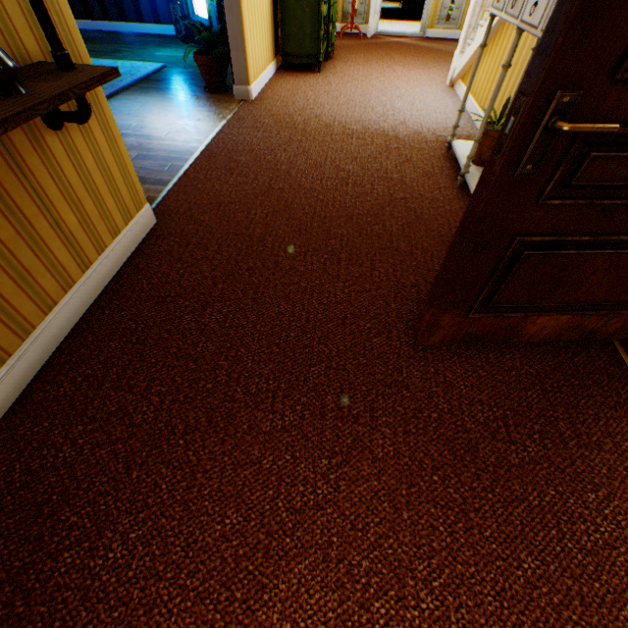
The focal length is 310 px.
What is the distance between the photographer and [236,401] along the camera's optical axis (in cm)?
150

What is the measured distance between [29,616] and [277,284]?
5.56 ft

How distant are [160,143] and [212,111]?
1.12m

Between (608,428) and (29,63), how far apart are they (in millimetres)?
3105

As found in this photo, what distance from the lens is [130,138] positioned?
11.3 feet

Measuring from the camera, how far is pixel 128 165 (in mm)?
2070

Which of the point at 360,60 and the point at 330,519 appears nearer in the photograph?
the point at 330,519

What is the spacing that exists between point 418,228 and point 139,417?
2.26 metres

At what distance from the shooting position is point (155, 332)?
1.76m

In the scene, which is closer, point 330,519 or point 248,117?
point 330,519

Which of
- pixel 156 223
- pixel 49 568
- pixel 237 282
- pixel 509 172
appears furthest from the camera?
pixel 156 223

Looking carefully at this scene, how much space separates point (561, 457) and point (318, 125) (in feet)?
13.2

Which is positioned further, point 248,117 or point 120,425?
point 248,117

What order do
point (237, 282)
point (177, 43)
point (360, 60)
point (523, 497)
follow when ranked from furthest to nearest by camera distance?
point (177, 43)
point (360, 60)
point (237, 282)
point (523, 497)

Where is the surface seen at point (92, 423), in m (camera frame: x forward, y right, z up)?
(1.42, -1.00, -0.49)

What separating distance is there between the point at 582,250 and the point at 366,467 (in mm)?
1269

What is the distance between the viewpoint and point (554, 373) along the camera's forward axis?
1659 millimetres

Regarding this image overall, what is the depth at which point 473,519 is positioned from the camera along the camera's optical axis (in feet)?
4.00

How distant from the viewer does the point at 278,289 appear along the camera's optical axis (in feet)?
6.57

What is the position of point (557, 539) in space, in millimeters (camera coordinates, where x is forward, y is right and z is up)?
(1186, 921, -850)

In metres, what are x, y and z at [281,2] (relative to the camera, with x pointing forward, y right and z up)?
(4.85, -0.51, 4.81)

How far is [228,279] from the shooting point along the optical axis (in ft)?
6.73

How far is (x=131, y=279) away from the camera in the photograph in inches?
79.8
